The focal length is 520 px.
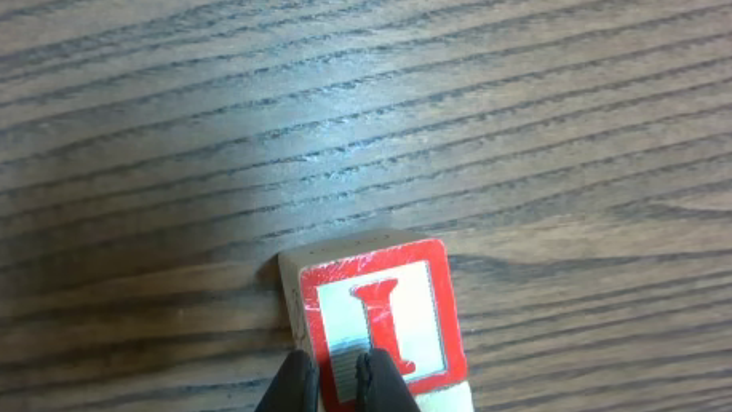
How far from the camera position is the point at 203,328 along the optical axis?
120 mm

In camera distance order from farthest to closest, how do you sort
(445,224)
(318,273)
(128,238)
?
(445,224) → (128,238) → (318,273)

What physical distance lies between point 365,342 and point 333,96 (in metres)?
0.062

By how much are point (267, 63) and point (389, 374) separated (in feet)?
0.258

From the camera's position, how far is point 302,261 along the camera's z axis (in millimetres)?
99

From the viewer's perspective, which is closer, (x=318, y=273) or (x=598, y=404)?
(x=318, y=273)

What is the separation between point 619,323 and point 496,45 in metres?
0.085

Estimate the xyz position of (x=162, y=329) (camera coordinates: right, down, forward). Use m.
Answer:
(-0.047, 0.029, 0.117)

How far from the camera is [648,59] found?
0.153 meters

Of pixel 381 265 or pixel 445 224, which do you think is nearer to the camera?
pixel 381 265

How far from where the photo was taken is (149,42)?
0.382 feet

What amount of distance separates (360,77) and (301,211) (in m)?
0.037

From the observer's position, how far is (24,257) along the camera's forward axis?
0.358 feet

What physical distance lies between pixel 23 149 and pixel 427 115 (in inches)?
3.76

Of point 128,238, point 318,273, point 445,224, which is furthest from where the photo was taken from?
point 445,224

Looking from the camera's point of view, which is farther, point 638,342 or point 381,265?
point 638,342

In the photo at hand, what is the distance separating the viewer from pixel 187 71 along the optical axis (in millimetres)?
119

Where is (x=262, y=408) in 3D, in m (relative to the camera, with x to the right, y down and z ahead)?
(-0.014, 0.028, 0.072)

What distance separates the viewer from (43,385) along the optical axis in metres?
0.110

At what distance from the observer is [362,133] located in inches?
5.12

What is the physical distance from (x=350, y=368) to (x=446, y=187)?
5.8cm

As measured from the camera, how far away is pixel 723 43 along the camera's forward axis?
16.0cm

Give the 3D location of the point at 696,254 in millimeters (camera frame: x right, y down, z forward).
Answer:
(96, 14, 158)
